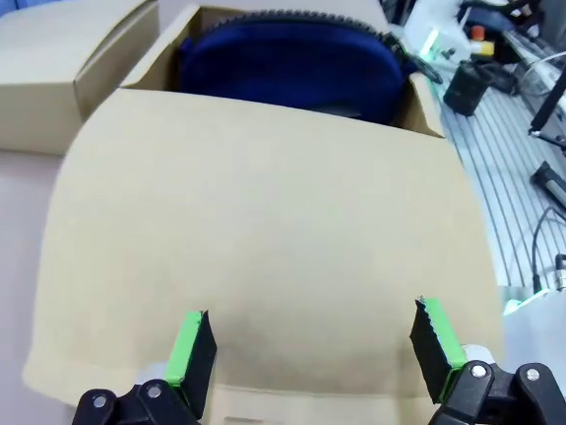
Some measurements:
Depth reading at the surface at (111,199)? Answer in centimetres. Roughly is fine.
17 centimeters
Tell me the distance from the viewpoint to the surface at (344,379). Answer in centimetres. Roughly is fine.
13 centimeters
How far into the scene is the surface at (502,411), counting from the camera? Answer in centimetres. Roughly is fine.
8 centimeters
